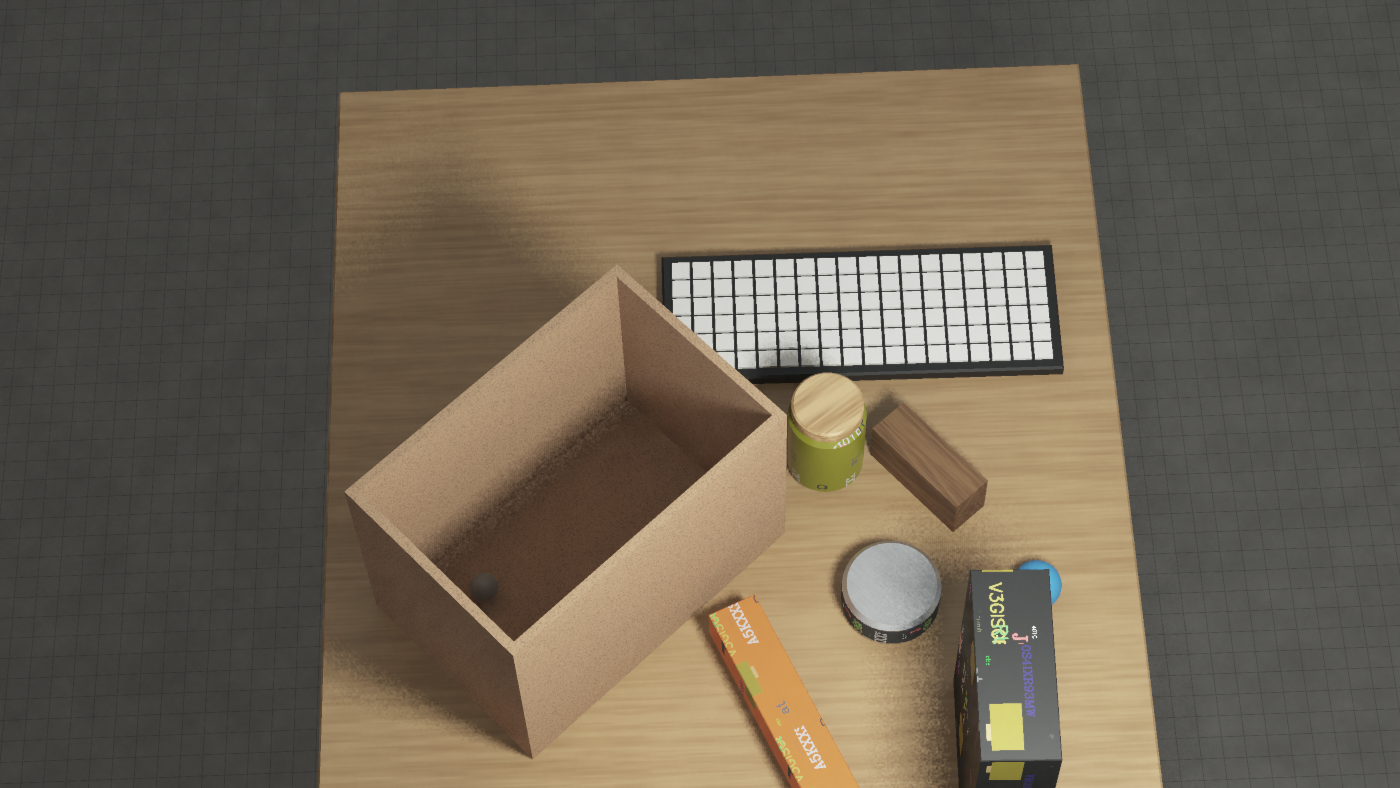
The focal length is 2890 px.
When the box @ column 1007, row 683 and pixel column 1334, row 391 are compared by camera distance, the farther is pixel column 1334, row 391.
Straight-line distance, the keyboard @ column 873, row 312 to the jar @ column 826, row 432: 0.20 metres.
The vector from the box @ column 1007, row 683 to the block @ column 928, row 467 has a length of 0.33 metres.
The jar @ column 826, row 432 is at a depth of 2.46 metres.
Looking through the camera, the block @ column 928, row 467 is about 2.50 metres away.
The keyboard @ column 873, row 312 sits 2.62 metres from the camera.
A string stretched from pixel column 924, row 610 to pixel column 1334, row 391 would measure 1.32 metres.
